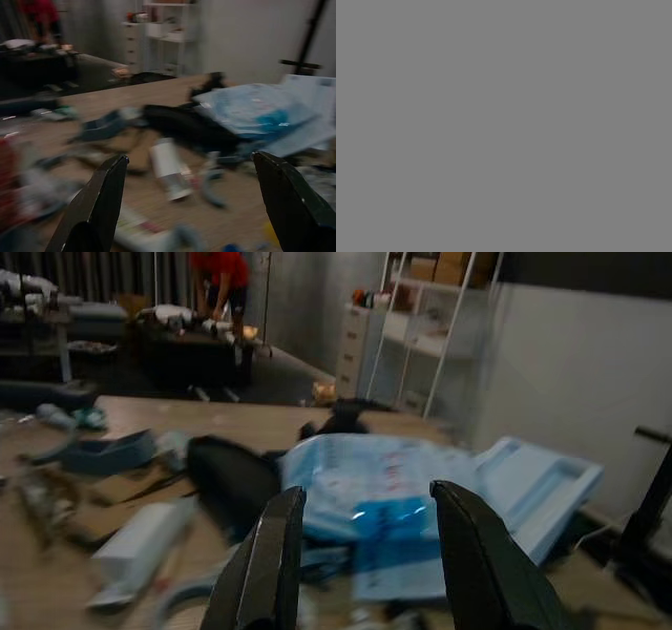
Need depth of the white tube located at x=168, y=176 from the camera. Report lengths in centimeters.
29.7 cm.
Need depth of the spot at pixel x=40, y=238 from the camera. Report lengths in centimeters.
23.8 cm.
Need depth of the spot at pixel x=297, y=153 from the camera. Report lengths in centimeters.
36.7 cm.
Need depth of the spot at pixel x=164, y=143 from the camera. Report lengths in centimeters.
36.4 cm.
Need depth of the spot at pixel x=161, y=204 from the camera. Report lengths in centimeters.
28.3 cm.
